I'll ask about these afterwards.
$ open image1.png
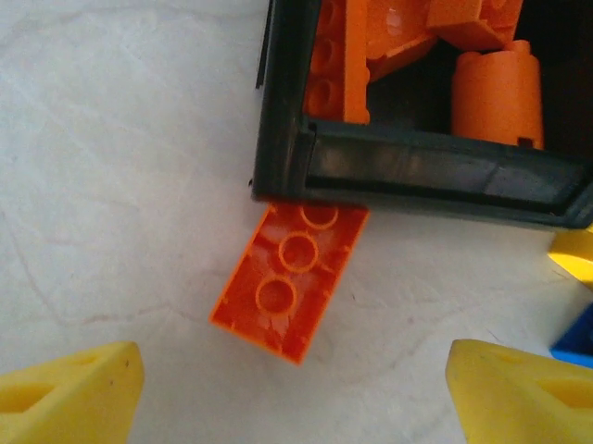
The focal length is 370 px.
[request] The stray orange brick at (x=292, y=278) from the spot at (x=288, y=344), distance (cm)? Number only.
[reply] 2.0
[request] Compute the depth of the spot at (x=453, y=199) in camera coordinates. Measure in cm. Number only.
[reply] 11.8
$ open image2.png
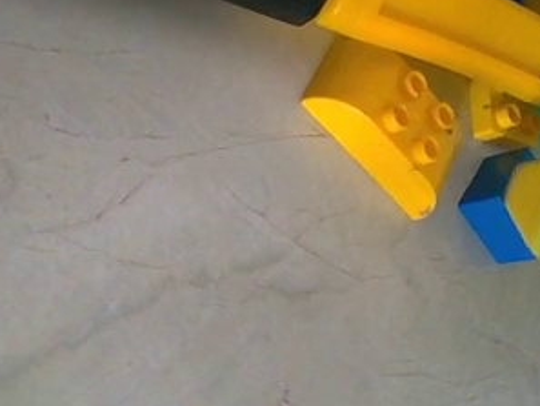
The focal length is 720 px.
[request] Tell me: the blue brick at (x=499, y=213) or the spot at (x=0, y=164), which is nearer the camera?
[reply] spot at (x=0, y=164)
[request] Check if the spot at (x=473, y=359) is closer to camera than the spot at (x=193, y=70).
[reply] no
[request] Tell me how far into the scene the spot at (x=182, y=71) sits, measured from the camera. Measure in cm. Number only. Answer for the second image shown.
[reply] 21.7
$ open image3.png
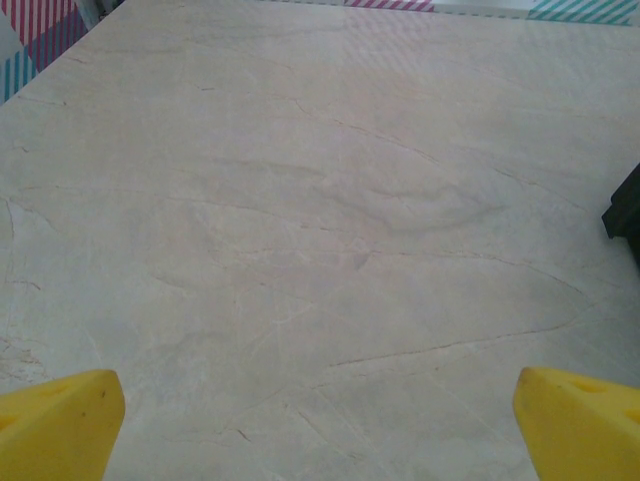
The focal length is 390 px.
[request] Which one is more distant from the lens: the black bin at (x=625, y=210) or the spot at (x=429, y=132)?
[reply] spot at (x=429, y=132)
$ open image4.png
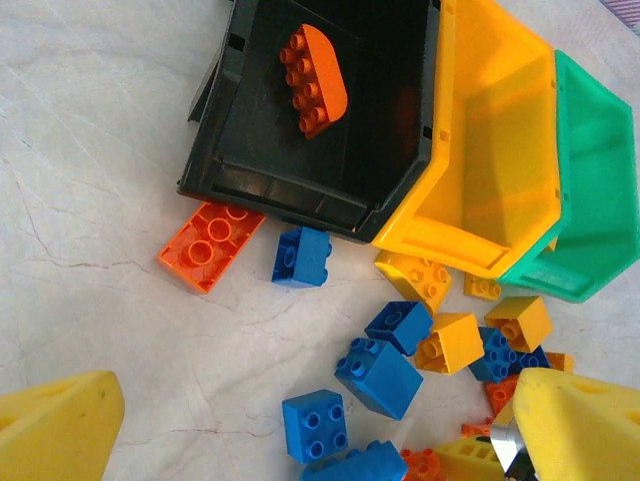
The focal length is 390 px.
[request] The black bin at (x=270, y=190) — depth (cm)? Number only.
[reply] 21.0
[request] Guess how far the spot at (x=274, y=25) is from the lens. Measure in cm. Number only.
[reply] 27.0
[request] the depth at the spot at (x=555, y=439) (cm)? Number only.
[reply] 7.9
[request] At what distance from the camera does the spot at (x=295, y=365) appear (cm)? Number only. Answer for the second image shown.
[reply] 22.4
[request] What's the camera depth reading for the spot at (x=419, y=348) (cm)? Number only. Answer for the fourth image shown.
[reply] 28.7
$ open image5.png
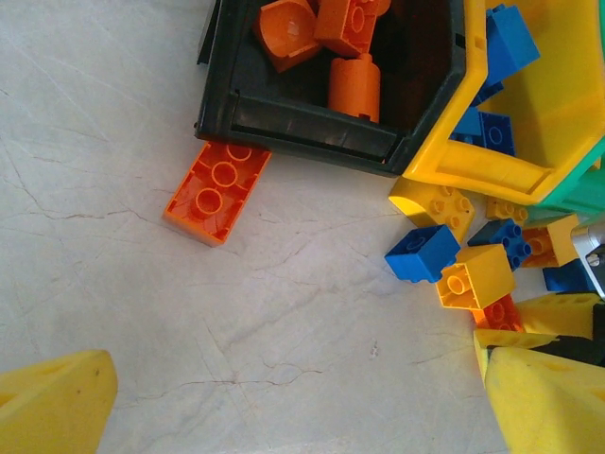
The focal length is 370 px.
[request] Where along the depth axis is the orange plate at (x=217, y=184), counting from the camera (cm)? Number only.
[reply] 18.3
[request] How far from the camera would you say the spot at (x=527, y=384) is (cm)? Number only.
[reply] 7.8
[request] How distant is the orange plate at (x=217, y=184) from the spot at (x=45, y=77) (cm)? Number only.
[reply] 9.7
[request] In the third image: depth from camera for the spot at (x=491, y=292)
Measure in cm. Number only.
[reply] 17.4
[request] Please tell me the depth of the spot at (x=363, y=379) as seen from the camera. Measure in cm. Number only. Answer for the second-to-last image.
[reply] 23.1
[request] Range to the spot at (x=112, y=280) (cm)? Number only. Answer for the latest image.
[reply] 17.7
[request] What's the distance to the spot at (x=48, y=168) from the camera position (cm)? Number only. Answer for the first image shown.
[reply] 12.8
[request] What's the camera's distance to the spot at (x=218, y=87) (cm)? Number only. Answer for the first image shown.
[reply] 14.5
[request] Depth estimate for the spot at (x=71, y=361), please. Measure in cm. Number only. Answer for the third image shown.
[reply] 15.5
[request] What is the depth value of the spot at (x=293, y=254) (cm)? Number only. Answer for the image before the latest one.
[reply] 23.0
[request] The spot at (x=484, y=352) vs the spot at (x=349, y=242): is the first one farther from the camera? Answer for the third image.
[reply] no
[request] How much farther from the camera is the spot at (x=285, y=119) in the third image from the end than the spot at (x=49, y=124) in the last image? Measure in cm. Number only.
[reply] 8.0
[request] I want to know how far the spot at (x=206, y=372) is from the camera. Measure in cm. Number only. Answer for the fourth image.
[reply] 21.8
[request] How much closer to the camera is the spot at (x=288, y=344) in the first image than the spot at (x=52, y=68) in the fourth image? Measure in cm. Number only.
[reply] 9.0
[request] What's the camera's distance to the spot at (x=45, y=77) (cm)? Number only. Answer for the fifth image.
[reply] 17.7
